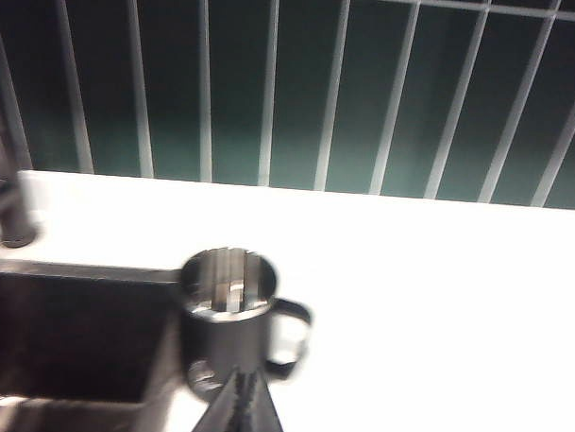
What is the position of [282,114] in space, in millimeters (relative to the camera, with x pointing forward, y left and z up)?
(531, 6, 125)

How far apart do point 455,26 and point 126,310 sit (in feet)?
1.603

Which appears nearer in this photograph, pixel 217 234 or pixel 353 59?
pixel 353 59

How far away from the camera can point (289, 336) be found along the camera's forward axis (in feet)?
1.435

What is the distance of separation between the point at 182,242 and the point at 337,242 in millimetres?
207

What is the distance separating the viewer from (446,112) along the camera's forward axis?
52.9 cm

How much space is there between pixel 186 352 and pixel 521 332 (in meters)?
0.363

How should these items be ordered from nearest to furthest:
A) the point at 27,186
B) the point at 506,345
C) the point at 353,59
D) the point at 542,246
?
the point at 506,345 → the point at 353,59 → the point at 27,186 → the point at 542,246

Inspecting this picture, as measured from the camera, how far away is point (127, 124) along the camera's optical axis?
53.9 cm

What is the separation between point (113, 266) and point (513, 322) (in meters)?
0.462

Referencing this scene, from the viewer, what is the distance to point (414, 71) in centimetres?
50.3

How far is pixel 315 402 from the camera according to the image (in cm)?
37.7

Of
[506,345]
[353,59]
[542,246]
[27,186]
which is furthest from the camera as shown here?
[542,246]

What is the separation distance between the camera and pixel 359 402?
38.0cm

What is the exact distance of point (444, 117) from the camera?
0.531 m

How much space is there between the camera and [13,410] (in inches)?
21.65

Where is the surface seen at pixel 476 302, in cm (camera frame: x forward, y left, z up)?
(50.8, -22.4, -10.2)

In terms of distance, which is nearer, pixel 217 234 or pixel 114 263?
pixel 114 263

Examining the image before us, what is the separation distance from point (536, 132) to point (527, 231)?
0.145 metres

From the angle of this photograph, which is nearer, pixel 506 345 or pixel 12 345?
pixel 506 345

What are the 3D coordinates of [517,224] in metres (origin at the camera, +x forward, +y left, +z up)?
(0.603, -0.324, -0.012)

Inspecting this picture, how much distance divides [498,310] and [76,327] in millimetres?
492

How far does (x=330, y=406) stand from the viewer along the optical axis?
374mm
